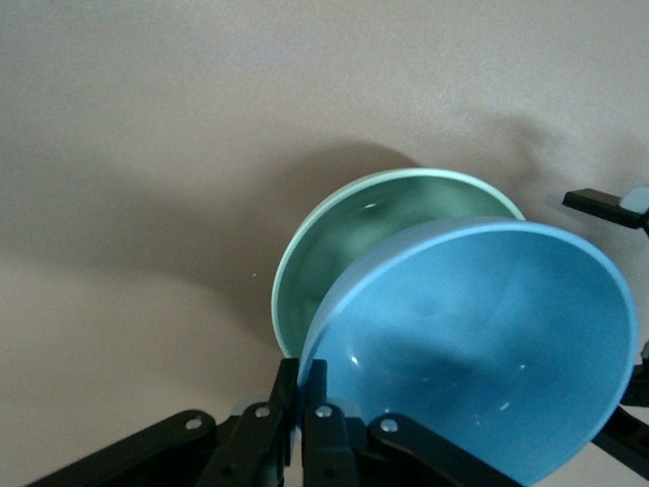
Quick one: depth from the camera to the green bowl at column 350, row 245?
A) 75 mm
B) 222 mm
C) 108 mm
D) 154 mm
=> B
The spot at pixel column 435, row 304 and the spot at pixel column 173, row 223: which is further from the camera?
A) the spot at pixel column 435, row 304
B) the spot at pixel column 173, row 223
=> B
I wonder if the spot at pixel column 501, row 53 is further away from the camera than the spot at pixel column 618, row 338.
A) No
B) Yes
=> B
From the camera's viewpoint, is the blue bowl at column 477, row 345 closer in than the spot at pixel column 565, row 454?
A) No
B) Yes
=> A
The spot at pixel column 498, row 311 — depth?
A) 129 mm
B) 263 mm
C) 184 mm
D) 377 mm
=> C
